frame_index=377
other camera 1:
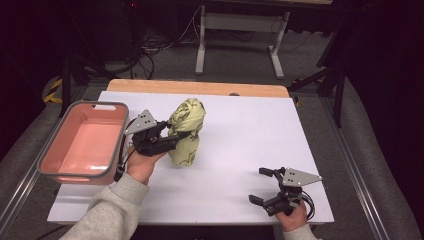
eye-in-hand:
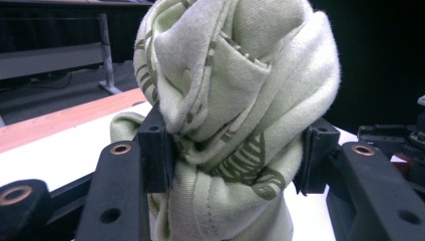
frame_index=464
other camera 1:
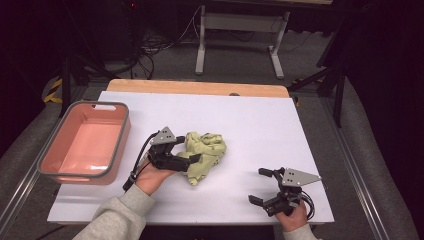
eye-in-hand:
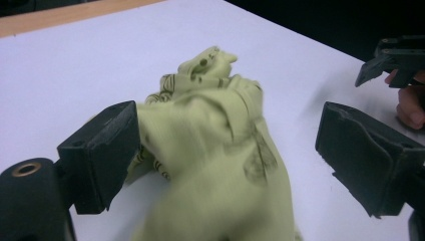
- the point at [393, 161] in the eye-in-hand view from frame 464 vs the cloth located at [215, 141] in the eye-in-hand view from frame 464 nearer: point at [393, 161] in the eye-in-hand view from frame 464
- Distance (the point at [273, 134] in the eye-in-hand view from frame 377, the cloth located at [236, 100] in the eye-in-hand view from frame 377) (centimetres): 1.7
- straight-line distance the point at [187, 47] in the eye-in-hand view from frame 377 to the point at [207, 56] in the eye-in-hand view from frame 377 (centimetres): 0.8
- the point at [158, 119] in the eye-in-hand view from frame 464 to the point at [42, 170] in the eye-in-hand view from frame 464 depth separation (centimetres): 6.0
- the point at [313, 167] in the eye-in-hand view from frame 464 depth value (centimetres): 22.5
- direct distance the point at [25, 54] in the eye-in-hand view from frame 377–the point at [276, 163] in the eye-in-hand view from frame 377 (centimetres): 164.5
